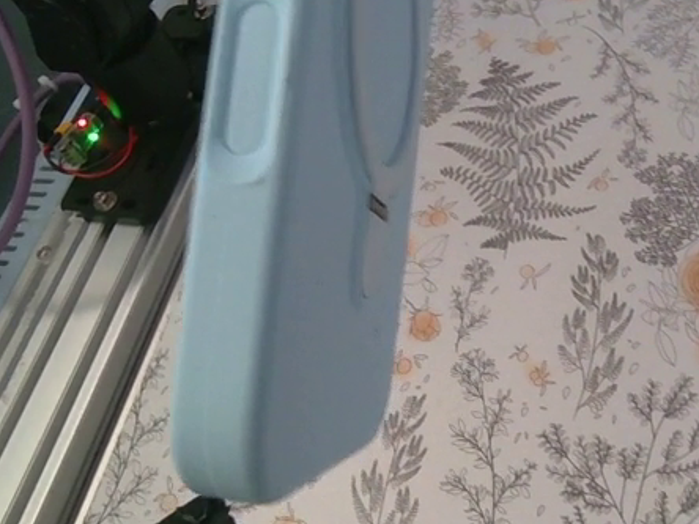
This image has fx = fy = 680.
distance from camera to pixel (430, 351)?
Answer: 36.9 centimetres
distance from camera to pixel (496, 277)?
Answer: 38.0 centimetres
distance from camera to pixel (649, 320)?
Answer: 33.8 centimetres
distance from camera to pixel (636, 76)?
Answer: 42.4 centimetres
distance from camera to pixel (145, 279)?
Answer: 45.3 centimetres
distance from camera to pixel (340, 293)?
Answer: 10.6 centimetres
